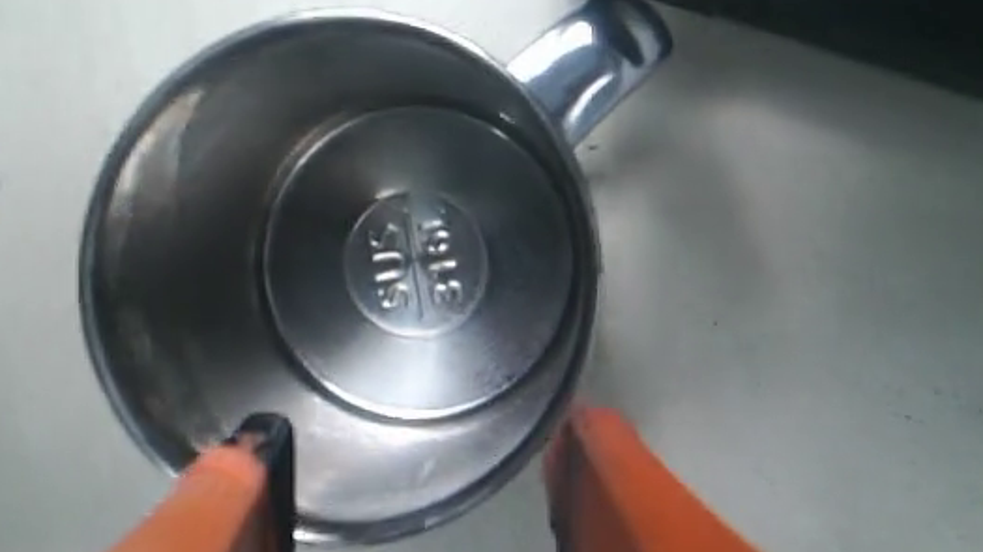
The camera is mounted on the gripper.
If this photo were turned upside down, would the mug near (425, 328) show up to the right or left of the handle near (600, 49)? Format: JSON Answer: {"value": "right"}
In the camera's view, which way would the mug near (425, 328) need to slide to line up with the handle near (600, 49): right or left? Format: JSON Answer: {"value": "right"}
